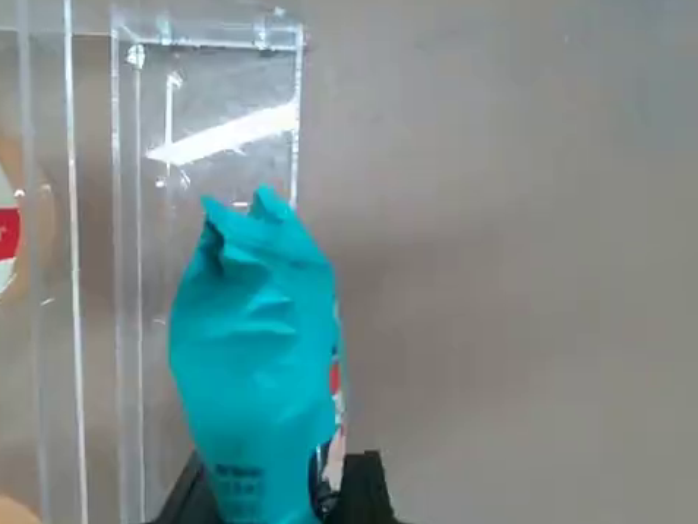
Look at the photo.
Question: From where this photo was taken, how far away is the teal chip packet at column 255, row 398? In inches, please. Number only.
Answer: 3.8

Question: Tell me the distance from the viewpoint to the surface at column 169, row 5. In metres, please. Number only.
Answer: 0.250

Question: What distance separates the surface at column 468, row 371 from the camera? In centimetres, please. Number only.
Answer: 28.2

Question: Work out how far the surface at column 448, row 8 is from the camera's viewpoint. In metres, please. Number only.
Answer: 0.261

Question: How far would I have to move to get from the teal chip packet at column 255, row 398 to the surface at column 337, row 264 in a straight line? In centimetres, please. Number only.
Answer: 17.6

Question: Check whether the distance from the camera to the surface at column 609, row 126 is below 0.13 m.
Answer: No.

